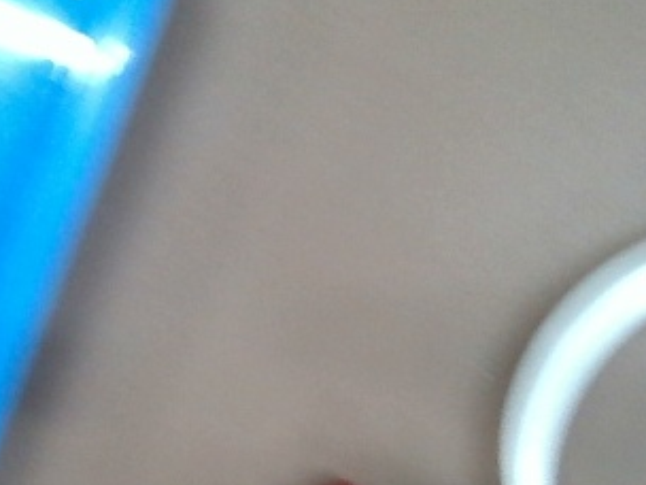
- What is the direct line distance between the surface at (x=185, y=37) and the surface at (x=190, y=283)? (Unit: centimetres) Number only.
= 8
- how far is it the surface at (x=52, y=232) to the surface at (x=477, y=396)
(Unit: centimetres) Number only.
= 16
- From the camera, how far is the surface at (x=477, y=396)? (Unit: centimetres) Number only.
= 30
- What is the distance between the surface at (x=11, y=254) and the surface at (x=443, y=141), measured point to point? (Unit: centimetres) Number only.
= 15
